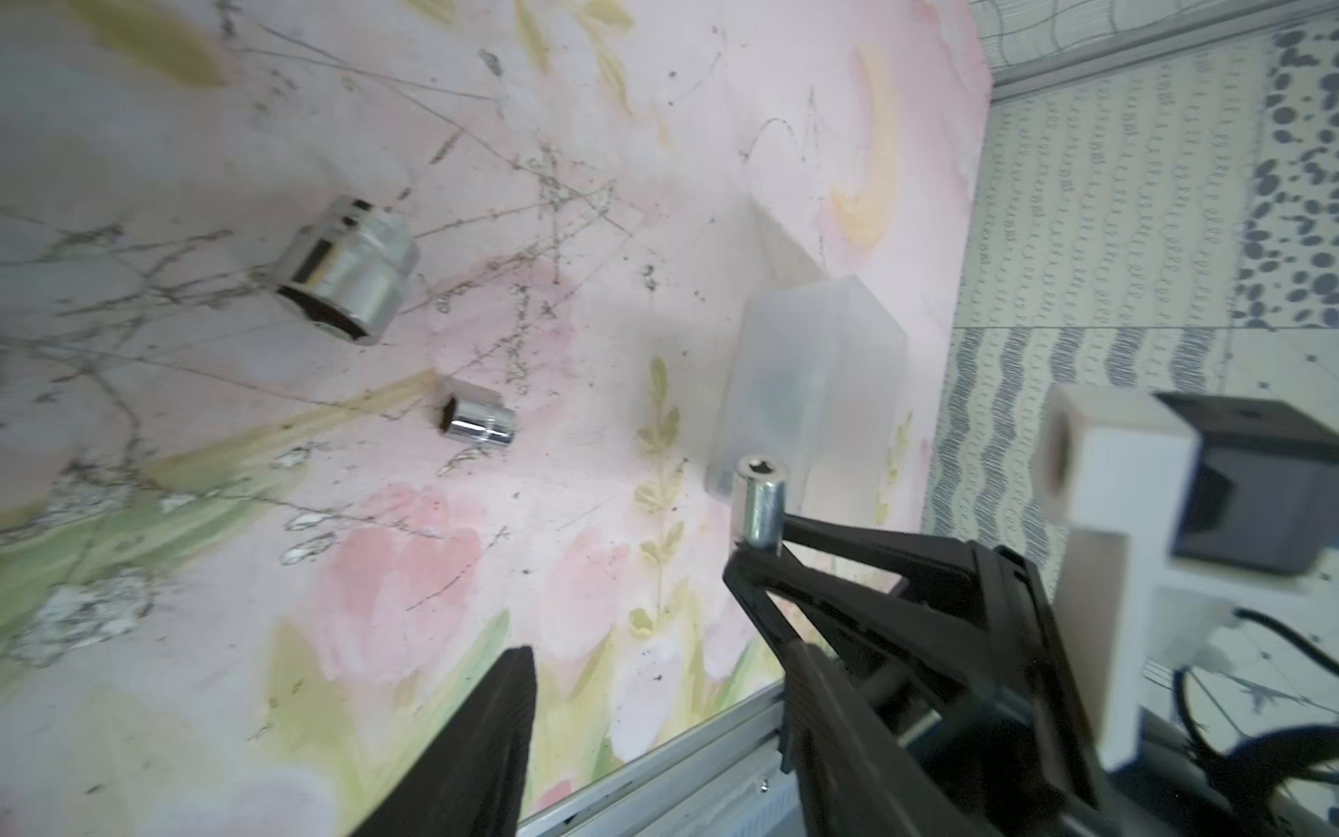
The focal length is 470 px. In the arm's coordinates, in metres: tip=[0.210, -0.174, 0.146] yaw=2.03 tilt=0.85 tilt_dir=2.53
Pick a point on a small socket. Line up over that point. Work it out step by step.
Small socket: at (478, 419)
Spot straight below the gripper: (427, 520)
Offset right in the image ≈ 0.014 m
Offset up in the image ≈ 0.038 m
Image right, in the arm's axes = (cos(yaw), sin(yaw)) = (cos(2.03), sin(2.03)) = (-0.443, 0.896)
Image up, in the arm's axes = (-sin(yaw), cos(yaw)) = (-0.896, -0.443)
Move = offset right · image right + offset up · image up = 0.014 · (-0.443, 0.896) + 0.038 · (-0.896, -0.443) = (-0.040, -0.004) m
New position = tip + move = (0.210, -0.174) + (-0.040, -0.004) = (0.170, -0.178) m
Length of the move = √((-0.040)² + (-0.004)²) = 0.040 m
Lined up already (within 0.02 m)? 0.040 ≥ 0.02, so no
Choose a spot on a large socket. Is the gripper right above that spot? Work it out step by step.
Large socket: at (347, 270)
Spot straight below the gripper: (427, 520)
Offset right in the image ≈ -0.029 m
Offset up in the image ≈ 0.083 m
Image right, in the arm's axes = (cos(yaw), sin(yaw)) = (cos(2.03), sin(2.03)) = (-0.443, 0.896)
Image up, in the arm's axes = (-sin(yaw), cos(yaw)) = (-0.896, -0.443)
Move = offset right · image right + offset up · image up = -0.029 · (-0.443, 0.896) + 0.083 · (-0.896, -0.443) = (-0.062, -0.063) m
New position = tip + move = (0.210, -0.174) + (-0.062, -0.063) = (0.148, -0.237) m
Length of the move = √((-0.062)² + (-0.063)²) = 0.088 m
Lined up (within 0.02 m)? 0.088 ≥ 0.02, so no
